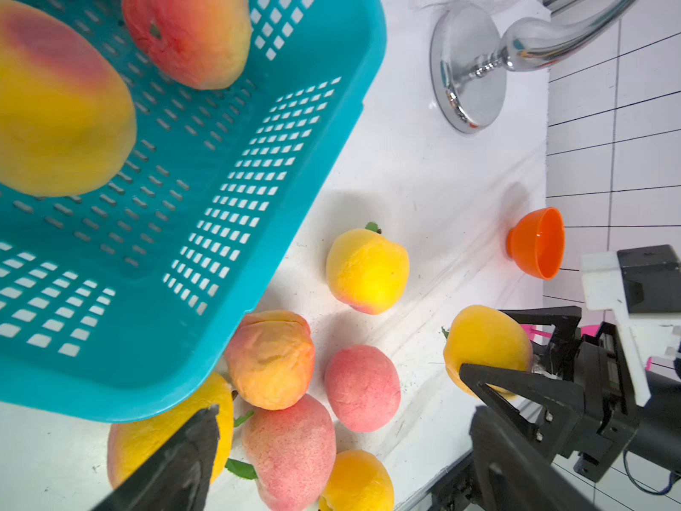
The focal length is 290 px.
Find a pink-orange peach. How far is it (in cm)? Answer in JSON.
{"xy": [188, 39], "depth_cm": 16.0}
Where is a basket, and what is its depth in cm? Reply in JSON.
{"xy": [92, 384], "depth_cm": 11.7}
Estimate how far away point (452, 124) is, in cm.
39.3
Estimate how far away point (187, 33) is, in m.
0.158
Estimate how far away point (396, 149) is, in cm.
33.9
